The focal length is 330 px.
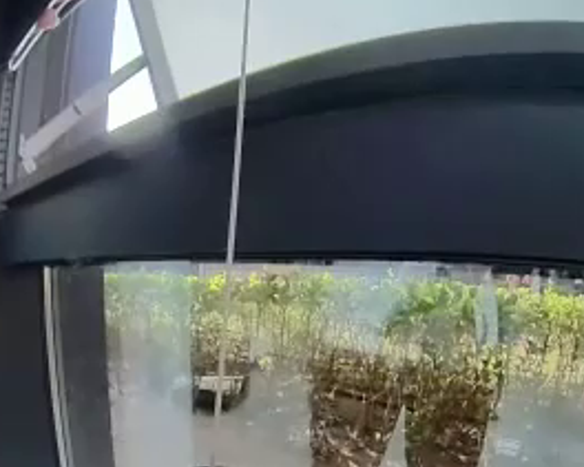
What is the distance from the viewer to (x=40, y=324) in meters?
0.384

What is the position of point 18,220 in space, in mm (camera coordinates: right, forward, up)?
(-308, 308, 29)

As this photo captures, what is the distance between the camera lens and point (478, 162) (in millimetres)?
139

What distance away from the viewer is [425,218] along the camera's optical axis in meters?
0.147

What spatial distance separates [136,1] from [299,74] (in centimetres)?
59.9

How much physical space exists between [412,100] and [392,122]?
1.3cm

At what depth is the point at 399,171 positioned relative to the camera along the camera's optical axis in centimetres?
15.3

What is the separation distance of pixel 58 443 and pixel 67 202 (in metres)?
0.403

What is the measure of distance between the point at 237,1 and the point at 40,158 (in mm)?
399

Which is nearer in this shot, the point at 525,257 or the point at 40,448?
the point at 525,257

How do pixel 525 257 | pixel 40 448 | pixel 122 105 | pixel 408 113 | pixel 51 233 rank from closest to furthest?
1. pixel 525 257
2. pixel 408 113
3. pixel 51 233
4. pixel 40 448
5. pixel 122 105

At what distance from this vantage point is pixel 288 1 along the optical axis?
19.30 inches

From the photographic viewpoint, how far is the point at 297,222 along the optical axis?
172mm

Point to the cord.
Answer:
(240, 125)

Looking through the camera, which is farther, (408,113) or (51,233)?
(51,233)

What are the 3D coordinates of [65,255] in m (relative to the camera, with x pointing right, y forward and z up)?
(-0.204, 0.260, -0.013)

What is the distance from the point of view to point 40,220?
282mm

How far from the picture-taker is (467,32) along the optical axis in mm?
130
